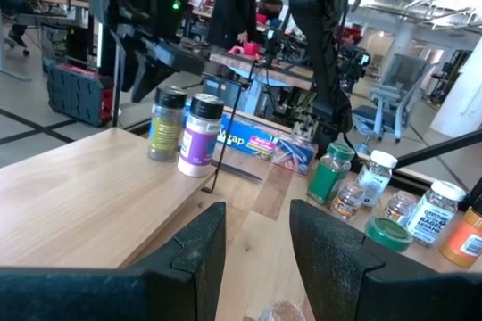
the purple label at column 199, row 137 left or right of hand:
left
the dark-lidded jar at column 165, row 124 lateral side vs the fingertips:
left
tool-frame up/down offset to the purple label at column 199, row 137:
44 millimetres down
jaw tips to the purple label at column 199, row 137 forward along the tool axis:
278 millimetres
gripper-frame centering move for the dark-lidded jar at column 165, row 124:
102 millimetres to the left, then 34 millimetres down
